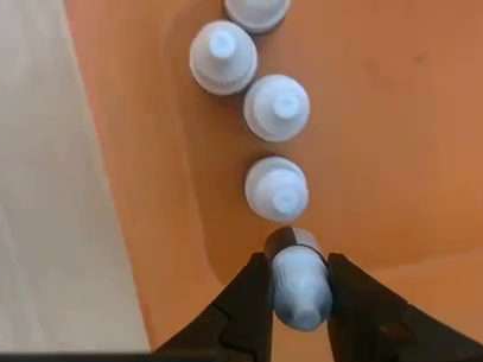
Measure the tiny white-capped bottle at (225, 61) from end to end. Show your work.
Actual size: about 2.0 cm
Edges: (198, 34), (248, 83)
Size in pixels = sqrt((248 - 198)^2 + (83 - 34)^2) = 70 px
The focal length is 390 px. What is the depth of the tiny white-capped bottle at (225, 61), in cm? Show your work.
Depth = focal length * actual size / size in pixels = 390 * 2.0 / 70 = 11.1 cm
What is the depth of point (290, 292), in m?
0.090
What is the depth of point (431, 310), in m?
0.160
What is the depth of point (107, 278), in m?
0.140
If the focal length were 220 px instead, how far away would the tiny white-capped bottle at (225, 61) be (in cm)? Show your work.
Depth = focal length * actual size / size in pixels = 220 * 2.0 / 70 = 6.3 cm
